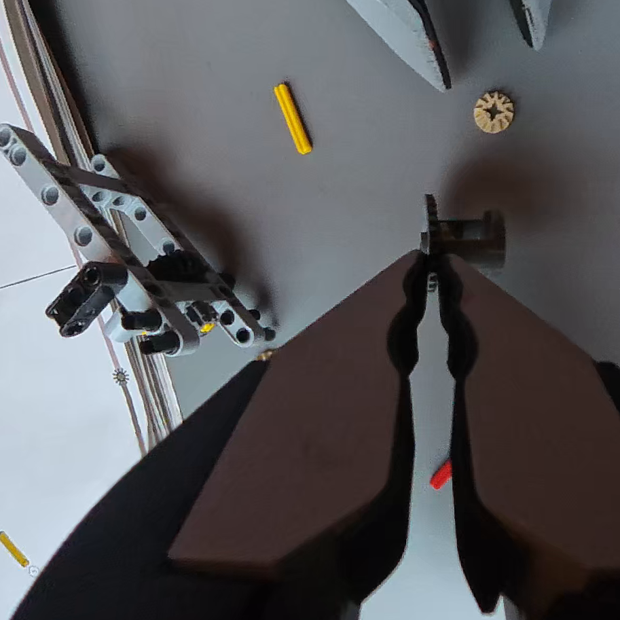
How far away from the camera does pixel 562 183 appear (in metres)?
0.16

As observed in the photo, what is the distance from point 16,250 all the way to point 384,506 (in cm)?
19.1

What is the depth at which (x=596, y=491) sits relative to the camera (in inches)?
2.59

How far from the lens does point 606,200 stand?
0.16m

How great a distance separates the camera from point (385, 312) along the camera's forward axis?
107 millimetres

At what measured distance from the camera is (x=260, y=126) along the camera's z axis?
0.644 feet

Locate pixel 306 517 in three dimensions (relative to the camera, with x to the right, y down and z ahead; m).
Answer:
(0.001, 0.026, 0.071)

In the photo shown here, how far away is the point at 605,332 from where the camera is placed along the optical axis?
0.16m

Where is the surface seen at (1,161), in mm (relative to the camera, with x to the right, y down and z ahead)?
(-99, -51, 215)

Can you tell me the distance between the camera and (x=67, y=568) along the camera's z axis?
7.2 cm

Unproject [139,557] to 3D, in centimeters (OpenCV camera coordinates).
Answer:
(-1.9, 2.9, 7.1)

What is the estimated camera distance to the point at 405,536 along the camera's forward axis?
0.08 metres

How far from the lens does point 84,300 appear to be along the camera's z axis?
0.519 ft
